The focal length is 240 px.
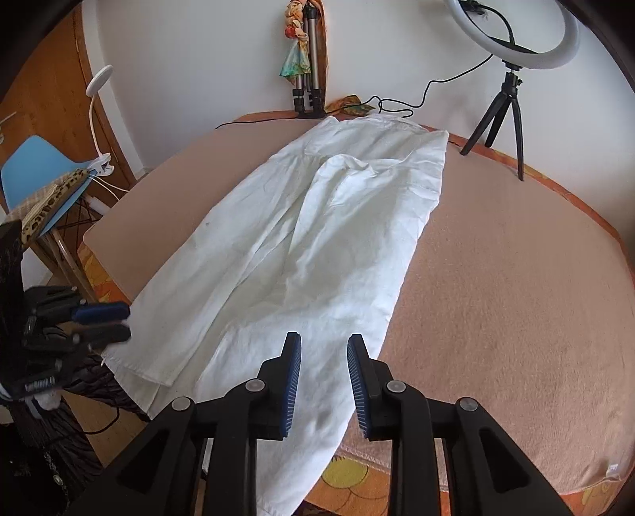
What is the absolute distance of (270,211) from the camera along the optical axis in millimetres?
280

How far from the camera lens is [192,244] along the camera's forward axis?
25.9 centimetres

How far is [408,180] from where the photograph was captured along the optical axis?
0.903ft

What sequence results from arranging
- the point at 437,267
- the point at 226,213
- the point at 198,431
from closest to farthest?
1. the point at 198,431
2. the point at 437,267
3. the point at 226,213

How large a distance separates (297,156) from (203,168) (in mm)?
205

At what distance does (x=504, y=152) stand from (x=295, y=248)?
53.6cm

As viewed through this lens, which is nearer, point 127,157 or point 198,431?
point 198,431

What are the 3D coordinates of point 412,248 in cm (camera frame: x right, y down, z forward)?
(8.7, -2.7, 22.2)

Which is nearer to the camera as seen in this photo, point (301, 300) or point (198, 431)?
point (198, 431)

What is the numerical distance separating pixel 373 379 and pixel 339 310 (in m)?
0.09

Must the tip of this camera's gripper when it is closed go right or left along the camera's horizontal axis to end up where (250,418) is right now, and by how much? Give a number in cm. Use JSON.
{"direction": "left", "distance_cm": 2.3}

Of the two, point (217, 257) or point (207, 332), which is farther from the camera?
point (217, 257)

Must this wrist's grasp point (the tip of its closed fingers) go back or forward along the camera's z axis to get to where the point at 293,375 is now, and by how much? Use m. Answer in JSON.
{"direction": "back", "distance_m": 0.040}

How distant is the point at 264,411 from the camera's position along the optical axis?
2.72 inches

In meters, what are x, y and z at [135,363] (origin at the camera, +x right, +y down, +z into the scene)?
(-0.181, 0.085, 0.176)

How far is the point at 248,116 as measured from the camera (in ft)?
1.94

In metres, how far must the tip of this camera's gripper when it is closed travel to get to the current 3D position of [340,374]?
0.04

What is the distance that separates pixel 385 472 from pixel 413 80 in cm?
64.4

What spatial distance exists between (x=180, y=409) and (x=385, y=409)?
68 mm

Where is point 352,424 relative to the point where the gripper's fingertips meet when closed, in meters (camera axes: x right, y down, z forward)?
(0.022, 0.074, 0.027)

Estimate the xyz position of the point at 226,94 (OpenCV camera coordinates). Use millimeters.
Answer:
(-305, -585, 581)

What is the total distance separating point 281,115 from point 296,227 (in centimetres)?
47.7

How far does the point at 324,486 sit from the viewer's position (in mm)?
131

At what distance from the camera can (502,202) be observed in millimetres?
279

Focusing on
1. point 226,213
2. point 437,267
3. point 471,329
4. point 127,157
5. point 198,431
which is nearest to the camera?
point 198,431

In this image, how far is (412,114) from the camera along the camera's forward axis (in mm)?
445

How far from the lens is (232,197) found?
0.30 meters
